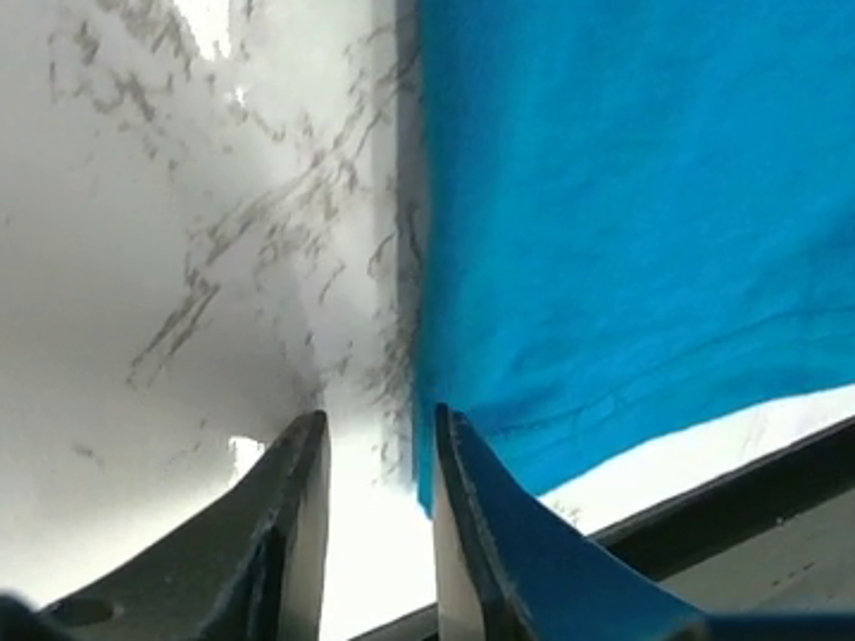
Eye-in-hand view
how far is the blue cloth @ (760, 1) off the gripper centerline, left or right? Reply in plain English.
The left-right offset of the blue cloth @ (760, 1) with respect to the end effector is 5.3 cm to the right.
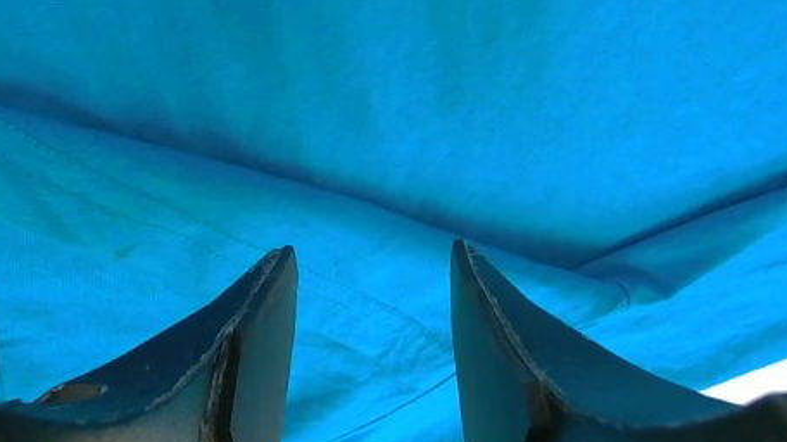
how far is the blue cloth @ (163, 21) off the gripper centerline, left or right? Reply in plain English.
The left-right offset of the blue cloth @ (163, 21) with respect to the end effector is 4.3 cm to the left.
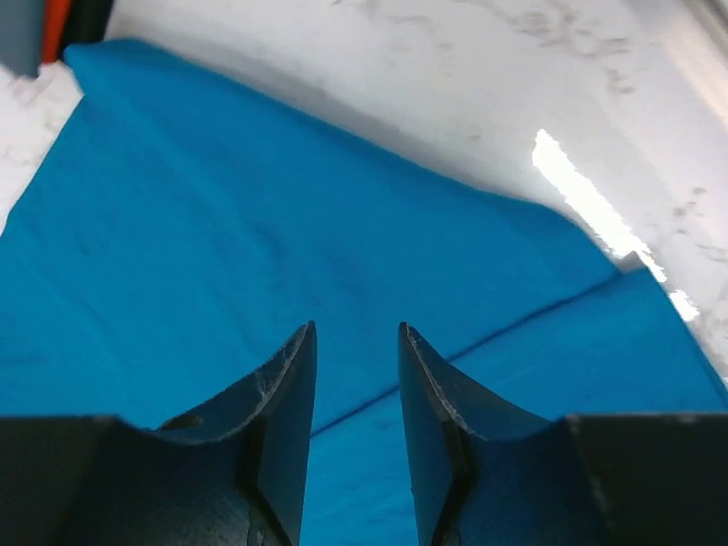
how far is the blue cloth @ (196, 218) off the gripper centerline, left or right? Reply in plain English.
The left-right offset of the blue cloth @ (196, 218) with respect to the end effector is 9.2 cm to the left.
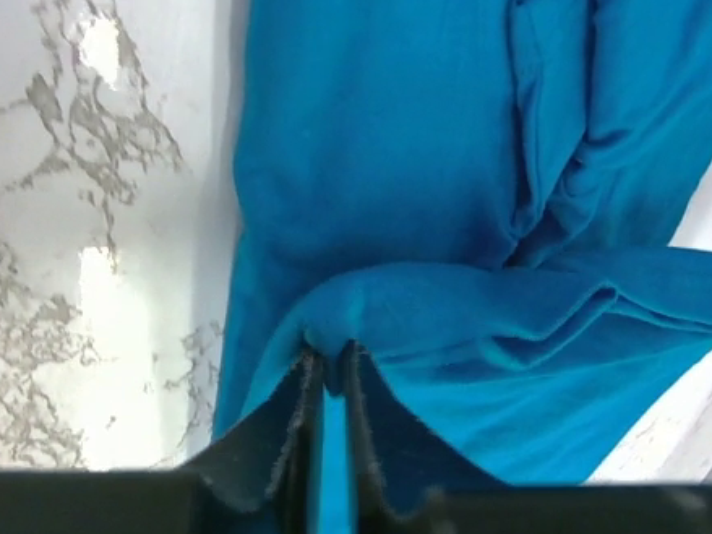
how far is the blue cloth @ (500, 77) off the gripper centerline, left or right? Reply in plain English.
The left-right offset of the blue cloth @ (500, 77) with respect to the end effector is 4.9 cm to the right.
